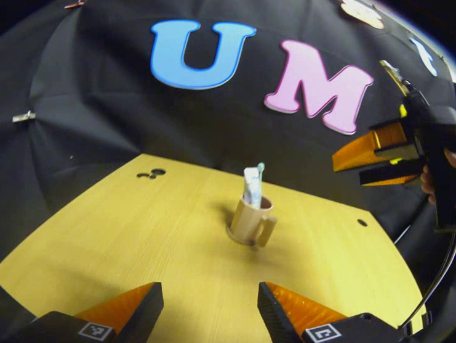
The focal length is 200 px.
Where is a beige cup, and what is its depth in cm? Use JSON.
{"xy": [250, 229], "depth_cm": 42.6}
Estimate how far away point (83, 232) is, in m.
0.36
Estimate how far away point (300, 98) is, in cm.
51.8
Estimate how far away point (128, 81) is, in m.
0.53
